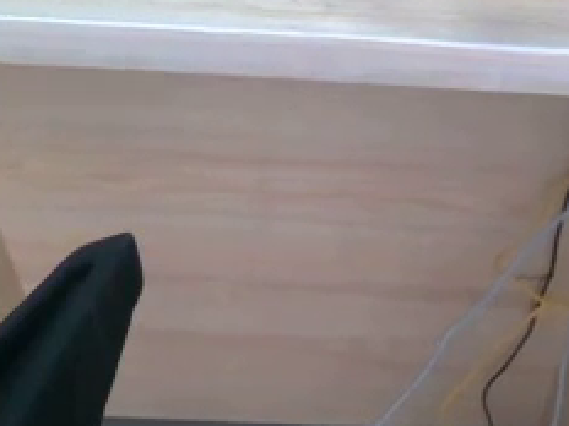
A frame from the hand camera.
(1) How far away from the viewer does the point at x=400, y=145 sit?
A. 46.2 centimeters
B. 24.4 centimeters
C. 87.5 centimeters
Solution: C.
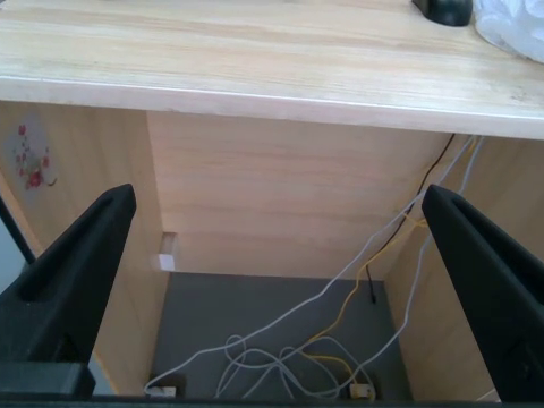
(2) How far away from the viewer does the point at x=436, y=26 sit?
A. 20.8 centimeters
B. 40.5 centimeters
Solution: B.
